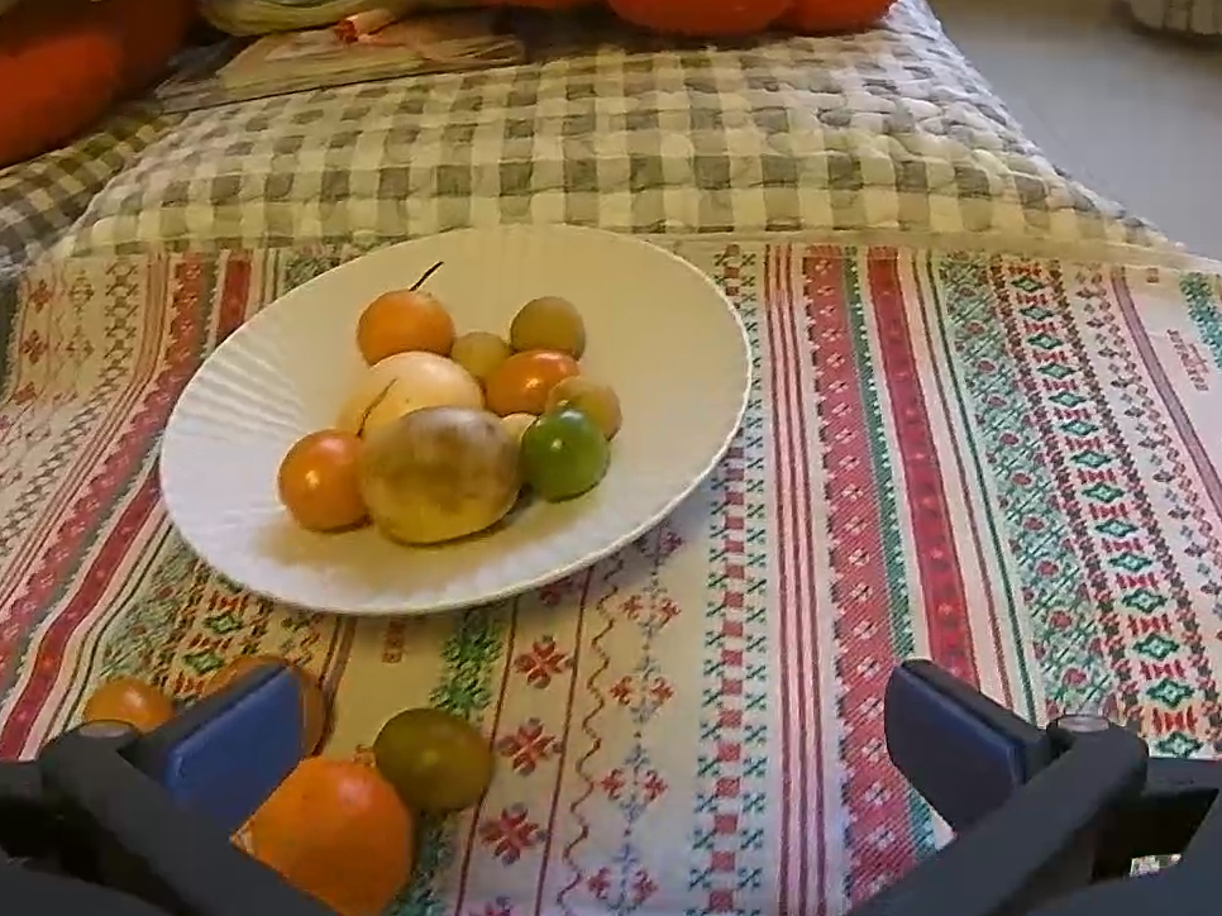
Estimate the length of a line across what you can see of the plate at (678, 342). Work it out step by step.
Physical span ~ 21.0 cm
Opposite edges: (161, 494), (749, 347)
Apparent span = sqrt((749 - 161)**2 + (494 - 347)**2) = 606 px
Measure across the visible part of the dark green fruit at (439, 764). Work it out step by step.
Physical span ~ 3.3 cm
Opposite edges: (395, 715), (477, 805)
Apparent span = sqrt((477 - 395)**2 + (805 - 715)**2) = 122 px
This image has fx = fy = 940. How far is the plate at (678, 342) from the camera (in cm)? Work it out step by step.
Depth = focal length * physical span / apparent span = 940 * 21.0 / 606 = 32.6 cm
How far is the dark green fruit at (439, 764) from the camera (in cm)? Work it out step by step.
Depth = focal length * physical span / apparent span = 940 * 3.3 / 122 = 25.4 cm
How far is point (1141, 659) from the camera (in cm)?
25.5
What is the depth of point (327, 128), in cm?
47.0
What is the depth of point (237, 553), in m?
0.278
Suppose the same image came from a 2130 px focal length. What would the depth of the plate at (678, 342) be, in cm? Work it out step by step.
Depth = focal length * physical span / apparent span = 2130 * 21.0 / 606 = 73.8 cm
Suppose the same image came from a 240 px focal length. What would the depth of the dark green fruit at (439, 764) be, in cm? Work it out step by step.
Depth = focal length * physical span / apparent span = 240 * 3.3 / 122 = 6.5 cm
